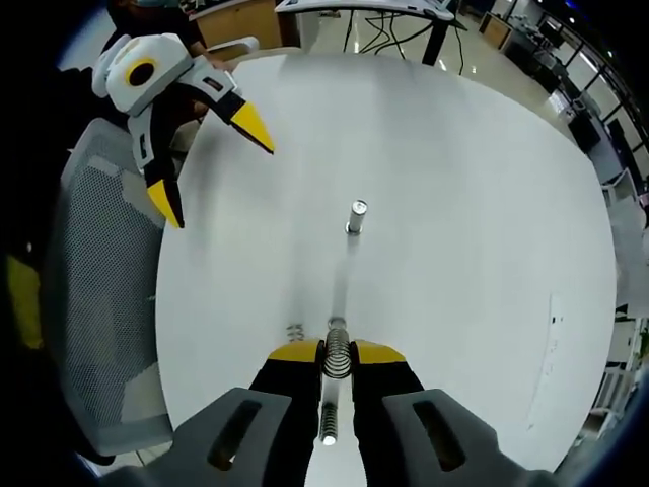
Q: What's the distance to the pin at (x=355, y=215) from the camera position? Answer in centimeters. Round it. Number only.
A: 17
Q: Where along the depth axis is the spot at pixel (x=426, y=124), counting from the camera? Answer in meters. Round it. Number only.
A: 0.25
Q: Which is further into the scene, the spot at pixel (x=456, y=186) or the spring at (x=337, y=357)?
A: spot at pixel (x=456, y=186)
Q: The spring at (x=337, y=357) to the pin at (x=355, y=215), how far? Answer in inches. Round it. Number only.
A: 4
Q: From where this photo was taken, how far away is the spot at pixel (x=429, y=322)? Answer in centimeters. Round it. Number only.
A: 20
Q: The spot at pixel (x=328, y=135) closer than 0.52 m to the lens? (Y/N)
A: Y
